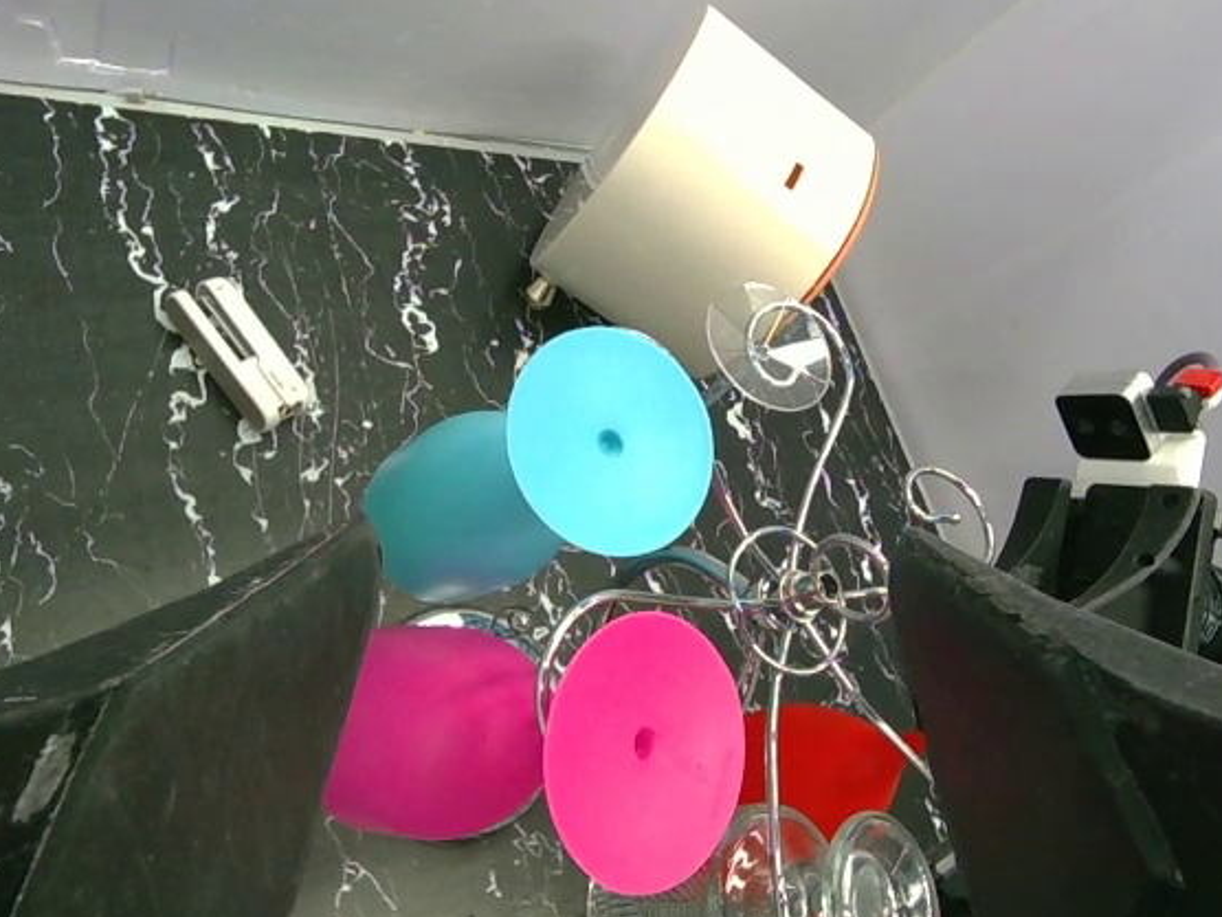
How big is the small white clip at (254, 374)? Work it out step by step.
Actual size ≈ 10.0 cm
Endpoints: (195, 293), (287, 419)
Size in the image = sqrt((287 - 195)^2 + (419 - 293)^2) = 156 px
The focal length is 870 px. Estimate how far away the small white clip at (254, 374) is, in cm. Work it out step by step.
Distance from the camera = focal length * actual size / size in the image = 870 * 10.0 / 156 = 55.8 cm
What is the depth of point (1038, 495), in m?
0.437
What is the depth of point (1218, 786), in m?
0.063
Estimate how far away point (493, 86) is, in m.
0.752
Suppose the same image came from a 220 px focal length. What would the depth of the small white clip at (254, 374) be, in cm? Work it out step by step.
Distance from the camera = focal length * actual size / size in the image = 220 * 10.0 / 156 = 14.1 cm
